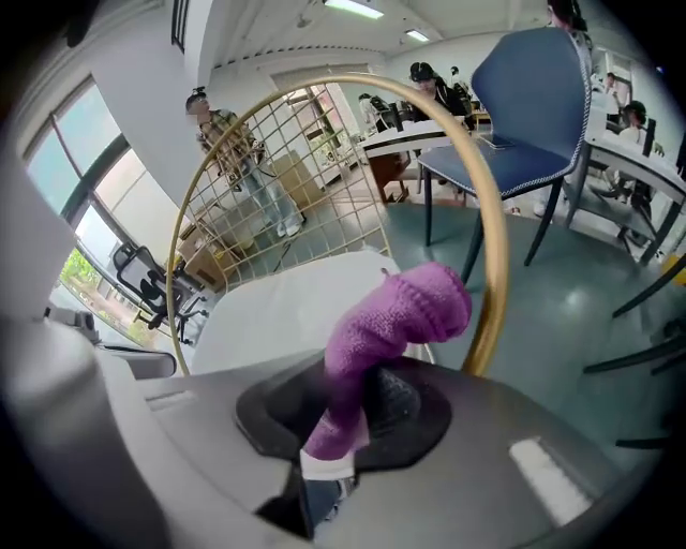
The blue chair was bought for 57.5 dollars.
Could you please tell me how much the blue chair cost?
57.5 dollars

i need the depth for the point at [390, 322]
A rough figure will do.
69 mm

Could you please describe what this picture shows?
A fisheye view of an indoor room shows a purple knitted item near the gripper, a round gold frame with a wire grid, a blue chair, and several people in the background.

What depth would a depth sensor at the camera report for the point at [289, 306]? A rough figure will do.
246 mm

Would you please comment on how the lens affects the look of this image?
The wide fisheye lens bends straight lines and leaves the corners dark.

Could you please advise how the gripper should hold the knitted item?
Gently, without snagging the knit

